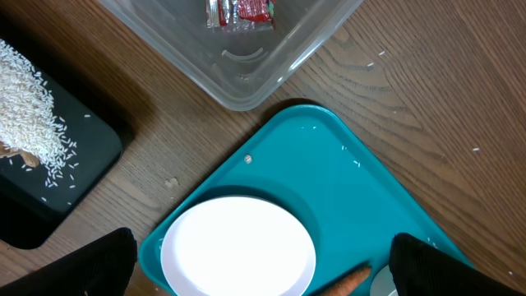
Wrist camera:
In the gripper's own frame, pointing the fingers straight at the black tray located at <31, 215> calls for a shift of 277 millimeters to the left and 138 millimeters down.
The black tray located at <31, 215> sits 356 millimeters from the gripper's fingertips.
